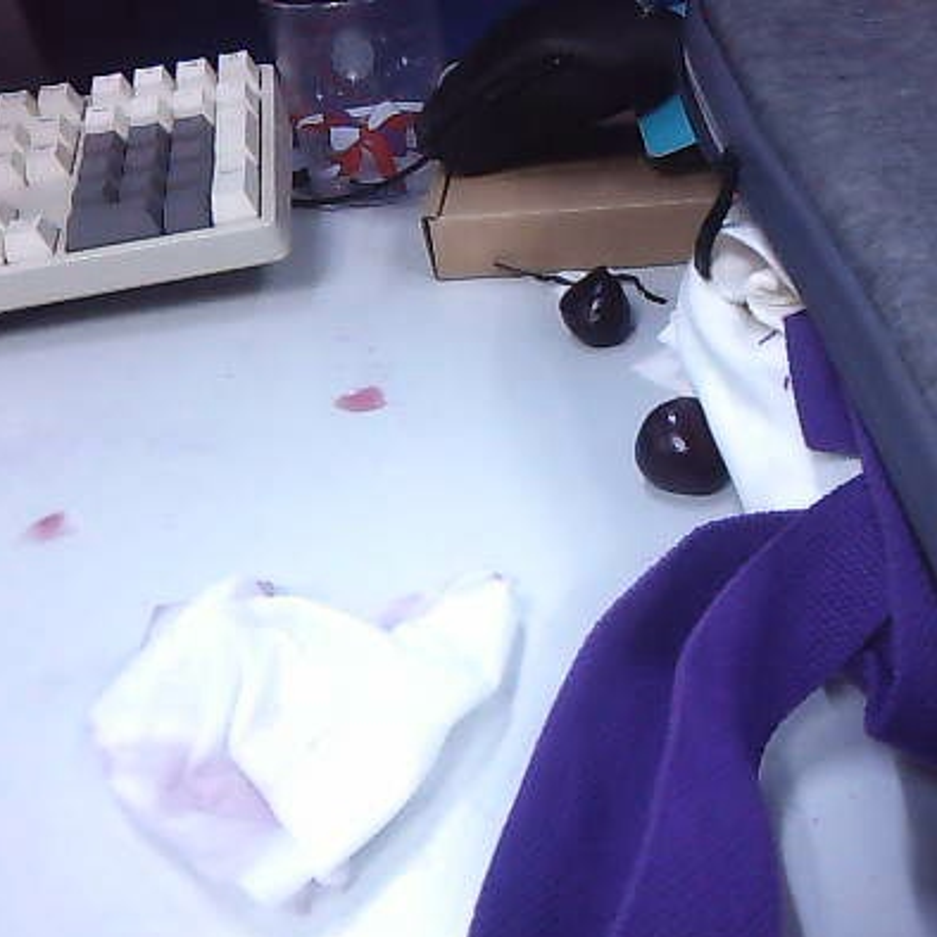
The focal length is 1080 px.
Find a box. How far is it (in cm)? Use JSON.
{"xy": [560, 222], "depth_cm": 44.4}
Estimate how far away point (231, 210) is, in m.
0.43
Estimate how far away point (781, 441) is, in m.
0.29
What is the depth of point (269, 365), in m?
0.42
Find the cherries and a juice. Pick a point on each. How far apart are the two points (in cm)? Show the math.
Cherries: pixel (681, 445), depth ≈ 32.8 cm
Juice: pixel (360, 400), depth ≈ 39.7 cm
Difference across the image ≈ 11.3 cm
Depth difference = 39.7 - 32.8 = 6.9 cm
Distance = sqrt(difference across the image^2 + depth difference^2) = sqrt(11.3^2 + 6.9^2) = 13.2 cm
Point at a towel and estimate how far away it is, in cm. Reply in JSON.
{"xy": [681, 788], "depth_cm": 19.5}
